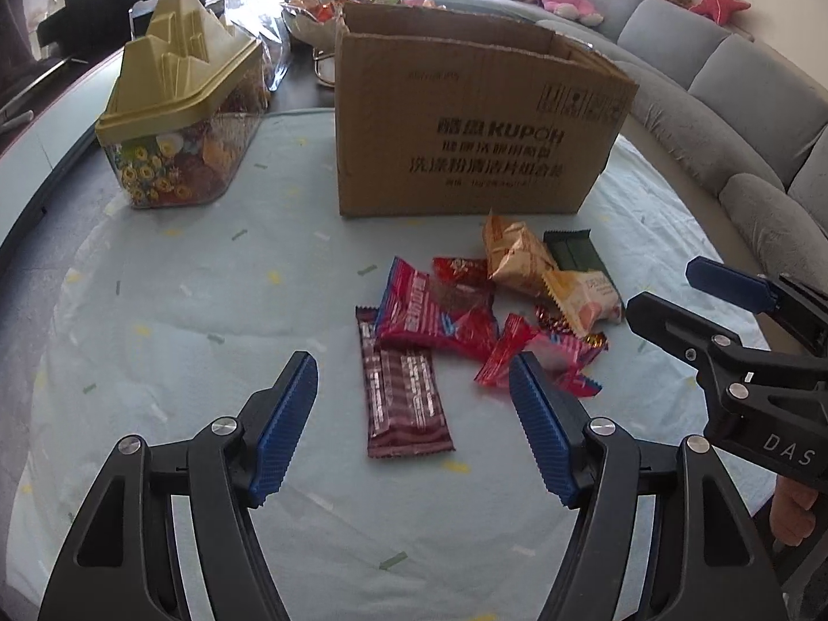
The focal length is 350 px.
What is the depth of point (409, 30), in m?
0.287
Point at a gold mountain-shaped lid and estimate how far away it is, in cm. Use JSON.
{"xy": [181, 106], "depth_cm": 20.9}
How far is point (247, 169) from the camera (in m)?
0.317
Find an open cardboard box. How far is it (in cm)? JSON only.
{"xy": [475, 123], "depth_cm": 23.0}
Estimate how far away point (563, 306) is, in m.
0.211
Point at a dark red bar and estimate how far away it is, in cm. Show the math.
Pixel: (406, 402)
Edge pixels: (364, 384), (435, 378)
Size in pixels = sqrt((435 - 364)^2 + (384 - 378)^2) = 71 px
Real size: about 4.1 cm
Distance from the camera = focal length * real size / size in pixels = 350 * 4.1 / 71 = 20.2 cm
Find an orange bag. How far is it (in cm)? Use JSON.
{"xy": [512, 252], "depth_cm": 22.7}
